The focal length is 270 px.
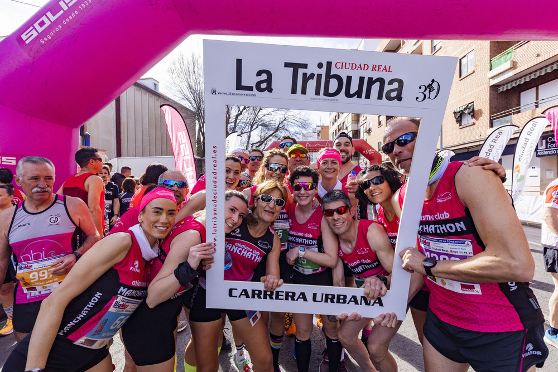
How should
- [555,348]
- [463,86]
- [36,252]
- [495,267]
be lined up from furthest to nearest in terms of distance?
1. [463,86]
2. [555,348]
3. [36,252]
4. [495,267]

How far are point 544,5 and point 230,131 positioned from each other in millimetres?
3862

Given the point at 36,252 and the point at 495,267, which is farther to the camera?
the point at 36,252

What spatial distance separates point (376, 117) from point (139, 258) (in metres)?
15.1

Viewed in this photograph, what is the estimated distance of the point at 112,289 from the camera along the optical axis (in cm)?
180

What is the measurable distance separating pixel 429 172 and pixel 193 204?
2.23 meters

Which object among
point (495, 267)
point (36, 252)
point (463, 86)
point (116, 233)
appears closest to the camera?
point (495, 267)

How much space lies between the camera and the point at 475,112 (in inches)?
677

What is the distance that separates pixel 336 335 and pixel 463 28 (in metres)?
3.14

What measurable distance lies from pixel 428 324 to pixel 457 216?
2.99 ft

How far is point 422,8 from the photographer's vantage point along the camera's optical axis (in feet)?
7.68

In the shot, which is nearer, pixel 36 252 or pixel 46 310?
pixel 46 310

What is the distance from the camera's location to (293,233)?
2793 mm

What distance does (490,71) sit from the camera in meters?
15.9

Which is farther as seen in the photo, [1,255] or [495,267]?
[1,255]

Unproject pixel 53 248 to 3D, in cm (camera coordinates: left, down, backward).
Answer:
(196, 54, -232)

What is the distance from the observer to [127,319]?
1.99m

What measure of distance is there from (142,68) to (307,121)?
1.83m

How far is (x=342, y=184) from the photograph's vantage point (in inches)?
165

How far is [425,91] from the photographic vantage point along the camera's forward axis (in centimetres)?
164

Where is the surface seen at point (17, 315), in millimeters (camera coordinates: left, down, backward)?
(2252, 1120, -2291)

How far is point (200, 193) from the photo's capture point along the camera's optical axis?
285 cm

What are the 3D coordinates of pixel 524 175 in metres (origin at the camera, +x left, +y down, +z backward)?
(-6.05, -0.25, -6.55)
